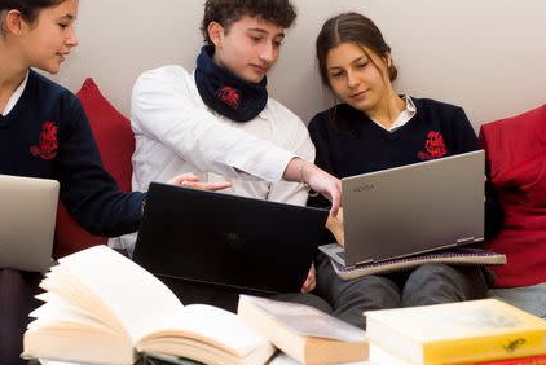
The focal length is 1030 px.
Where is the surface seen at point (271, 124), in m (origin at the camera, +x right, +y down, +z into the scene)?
(-0.01, -0.14, 2.54)

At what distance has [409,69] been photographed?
2.83 meters

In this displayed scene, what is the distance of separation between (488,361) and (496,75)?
1688mm

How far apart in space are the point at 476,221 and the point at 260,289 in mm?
495

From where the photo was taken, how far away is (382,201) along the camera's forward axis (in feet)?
6.48

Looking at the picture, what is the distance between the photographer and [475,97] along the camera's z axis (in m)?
2.87

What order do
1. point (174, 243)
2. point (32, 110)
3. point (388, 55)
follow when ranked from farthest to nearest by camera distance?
point (388, 55)
point (32, 110)
point (174, 243)

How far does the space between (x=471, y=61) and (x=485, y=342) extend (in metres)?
1.66

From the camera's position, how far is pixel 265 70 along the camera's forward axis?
2.53 m

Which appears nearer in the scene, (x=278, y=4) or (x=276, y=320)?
(x=276, y=320)

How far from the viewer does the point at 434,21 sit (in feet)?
9.30

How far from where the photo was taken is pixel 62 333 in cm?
136

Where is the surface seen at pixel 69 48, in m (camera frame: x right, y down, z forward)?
(-0.44, -0.29, 2.21)

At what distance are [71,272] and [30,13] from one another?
921 mm

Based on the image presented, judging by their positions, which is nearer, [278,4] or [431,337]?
[431,337]

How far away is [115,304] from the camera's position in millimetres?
1364

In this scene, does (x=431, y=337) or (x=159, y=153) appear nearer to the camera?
(x=431, y=337)

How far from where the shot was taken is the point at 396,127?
2.56 meters

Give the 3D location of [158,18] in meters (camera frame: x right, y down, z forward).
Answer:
(-0.31, -0.44, 2.74)

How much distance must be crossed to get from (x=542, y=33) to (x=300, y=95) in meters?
0.69

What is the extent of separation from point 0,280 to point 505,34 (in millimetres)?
1575

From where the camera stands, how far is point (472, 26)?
285 cm

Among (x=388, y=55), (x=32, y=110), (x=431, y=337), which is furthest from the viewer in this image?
(x=388, y=55)
